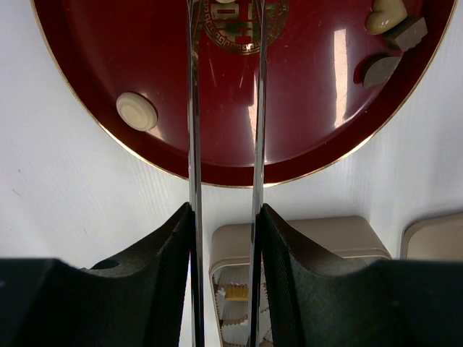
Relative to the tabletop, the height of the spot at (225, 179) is 2.1 cm.
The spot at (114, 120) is 1.7 cm above the tabletop.
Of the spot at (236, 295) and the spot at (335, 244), the spot at (236, 295) is lower.
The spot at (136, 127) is 1.5 cm above the tabletop.
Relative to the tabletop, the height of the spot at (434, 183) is 0.0 cm.
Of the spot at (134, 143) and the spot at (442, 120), the spot at (442, 120) is lower.
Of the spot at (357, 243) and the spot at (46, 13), the spot at (357, 243) is higher.
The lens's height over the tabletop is 26.0 cm.
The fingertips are 13.6 cm off the tabletop.
